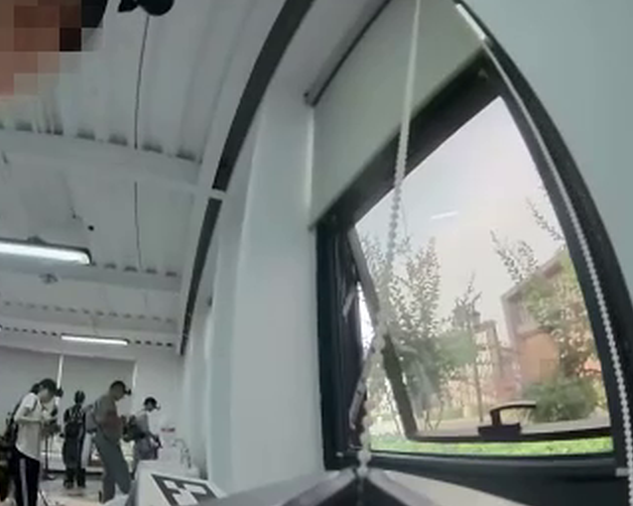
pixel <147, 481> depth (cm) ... 14.8
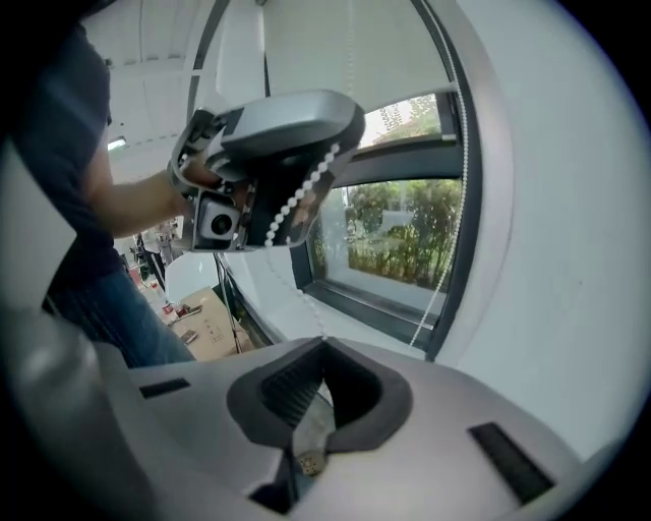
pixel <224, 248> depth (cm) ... 12.8
